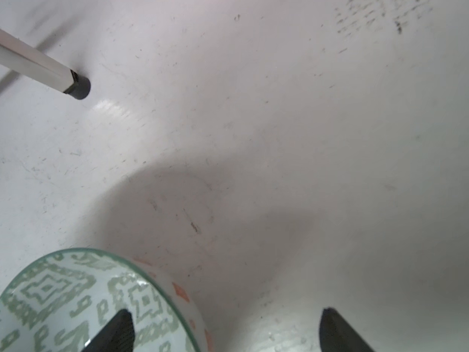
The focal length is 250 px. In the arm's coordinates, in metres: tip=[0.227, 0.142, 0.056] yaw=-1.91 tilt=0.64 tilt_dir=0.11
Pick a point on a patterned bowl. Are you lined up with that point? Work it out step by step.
Patterned bowl: pixel (64, 297)
Going straight down, the gripper lands at: (252, 283)
Offset right in the picture ≈ -0.095 m
Offset up in the picture ≈ -0.006 m
Picture right, in the arm's axes = (cos(yaw), sin(yaw)) = (cos(-1.91), sin(-1.91)) = (-0.333, -0.943)
Picture up, in the arm's axes = (-sin(yaw), cos(yaw)) = (0.943, -0.333)
Move = offset right × picture right + offset up × picture up = -0.095 × (-0.333, -0.943) + (-0.006) × (0.943, -0.333) = (0.026, 0.092) m
Target = tip + move = (0.227, 0.142) + (0.026, 0.092) = (0.253, 0.234) m
Length of the move = √(0.026² + 0.092²) = 0.096 m
Lined up (within 0.02 m)? 0.096 ≥ 0.02, so no
